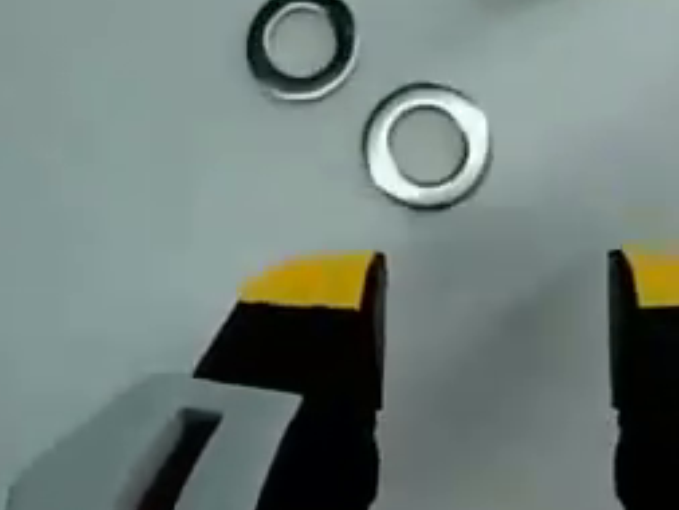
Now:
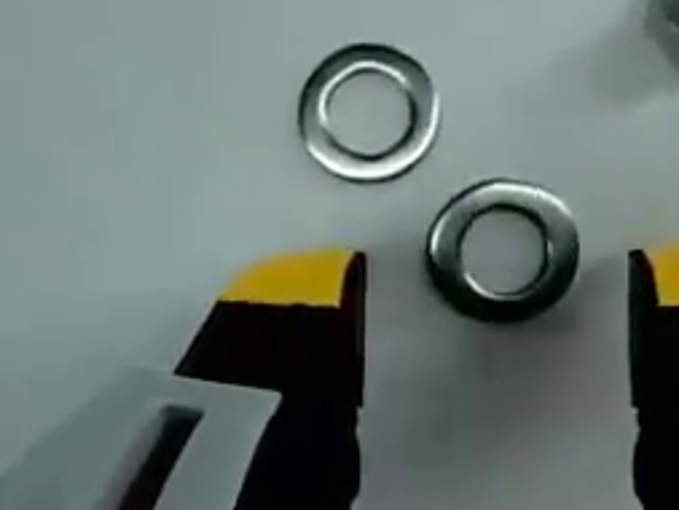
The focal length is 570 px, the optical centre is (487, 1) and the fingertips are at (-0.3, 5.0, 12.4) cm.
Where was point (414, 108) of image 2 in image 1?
[340, 35]
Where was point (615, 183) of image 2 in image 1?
[515, 79]
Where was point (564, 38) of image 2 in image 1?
out of view
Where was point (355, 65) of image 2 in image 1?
[288, 6]
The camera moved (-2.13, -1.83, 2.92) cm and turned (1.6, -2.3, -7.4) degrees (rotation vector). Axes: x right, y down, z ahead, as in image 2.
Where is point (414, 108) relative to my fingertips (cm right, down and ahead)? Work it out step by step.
Same point in image 1: (340, 35)
Lens distortion: small
With the camera's turn undone = (340, 35) rotated by (-1.6, 2.3, 7.4) degrees = (360, 33)
Parallax in y = 33 - 108 = -75 px
Pixels from centre = 33 - 1 = 32 px
Depth = (focal length · move down - pixels from centre · move ahead) / parallax = (570 · (-1.83) - 32 · 2.92) / (-75) = (-1043.1 - 93.44) / (-75) = -1136.54 / (-75) = 15.2 cm
Right of the camera = (x - centre x) · depth / focal length = (414 - 487) · 15.2 / 570 = -1.9 cm
Down from the camera = (y - centre y) · depth / focal length = (108 - 1) · 15.2 / 570 = 2.9 cm
From the fingertips = (right, down, depth) - fingertips = (-1.9, 2.9, 15.2) - (-0.3, 5.0, 12.4) = (-1.6, -2.1, 2.8) cm
Between the fingers? no
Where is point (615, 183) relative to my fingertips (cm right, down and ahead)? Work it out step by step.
Same point in image 1: (515, 79)
Lens distortion: too large to triangulate
Depth by eye ≈ 13.9 cm
Right of the camera ≈ 3.3 cm
Down from the camera ≈ 4.7 cm
From the fingertips = (right, down, depth) - fingertips = (3.3, 4.7, 13.9) - (-0.3, 5.0, 12.4) = (3.6, -0.3, 1.5) cm
Between the fingers? maybe
